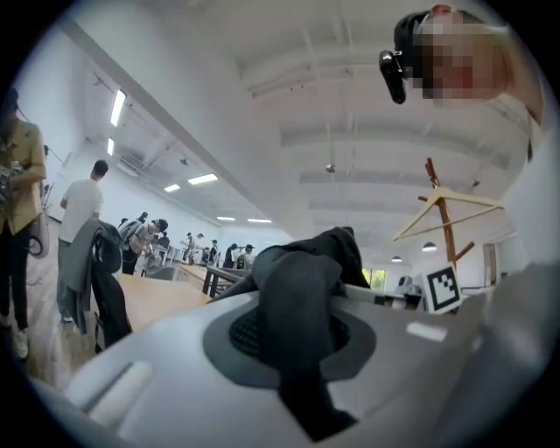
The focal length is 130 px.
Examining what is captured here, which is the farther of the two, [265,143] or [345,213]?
[345,213]

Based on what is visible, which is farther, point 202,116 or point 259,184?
point 259,184

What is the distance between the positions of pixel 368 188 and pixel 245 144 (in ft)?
11.675

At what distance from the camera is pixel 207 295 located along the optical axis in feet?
4.504

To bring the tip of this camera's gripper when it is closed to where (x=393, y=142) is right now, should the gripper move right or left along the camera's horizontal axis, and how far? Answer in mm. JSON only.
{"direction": "right", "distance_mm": 1995}

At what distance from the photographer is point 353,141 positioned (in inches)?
80.06

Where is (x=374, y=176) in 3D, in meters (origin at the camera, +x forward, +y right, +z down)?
(3.038, 2.445, -1.289)

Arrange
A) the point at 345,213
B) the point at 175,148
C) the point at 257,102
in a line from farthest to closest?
the point at 345,213, the point at 175,148, the point at 257,102

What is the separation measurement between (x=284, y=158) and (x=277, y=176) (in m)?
0.541

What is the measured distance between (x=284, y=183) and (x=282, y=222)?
0.955 metres

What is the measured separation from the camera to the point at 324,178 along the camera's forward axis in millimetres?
3540

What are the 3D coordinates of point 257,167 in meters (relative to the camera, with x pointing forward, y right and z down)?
(2.023, -0.414, -0.918)

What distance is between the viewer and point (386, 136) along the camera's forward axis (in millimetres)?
1769

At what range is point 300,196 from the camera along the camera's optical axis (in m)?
4.234

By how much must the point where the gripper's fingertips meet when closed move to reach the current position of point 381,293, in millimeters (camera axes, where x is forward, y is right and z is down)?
(49, 141, 52)

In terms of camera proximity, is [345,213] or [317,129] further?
[345,213]

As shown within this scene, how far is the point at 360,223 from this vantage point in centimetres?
522.1

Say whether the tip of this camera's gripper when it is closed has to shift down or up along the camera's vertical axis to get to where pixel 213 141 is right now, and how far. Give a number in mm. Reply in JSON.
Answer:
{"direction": "up", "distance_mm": 967}

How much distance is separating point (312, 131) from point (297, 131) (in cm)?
29.3

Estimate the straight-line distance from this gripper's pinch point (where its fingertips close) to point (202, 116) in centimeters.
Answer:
170.1

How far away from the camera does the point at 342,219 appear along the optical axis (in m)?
5.264

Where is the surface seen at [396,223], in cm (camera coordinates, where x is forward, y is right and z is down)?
(448.9, 470.6, -1.9)

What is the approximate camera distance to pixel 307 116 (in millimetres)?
1946

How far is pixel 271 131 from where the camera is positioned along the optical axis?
2182 mm

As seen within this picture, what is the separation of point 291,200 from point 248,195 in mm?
1766

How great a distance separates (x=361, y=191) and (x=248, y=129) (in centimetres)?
352.2

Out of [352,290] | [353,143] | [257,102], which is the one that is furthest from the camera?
[353,143]
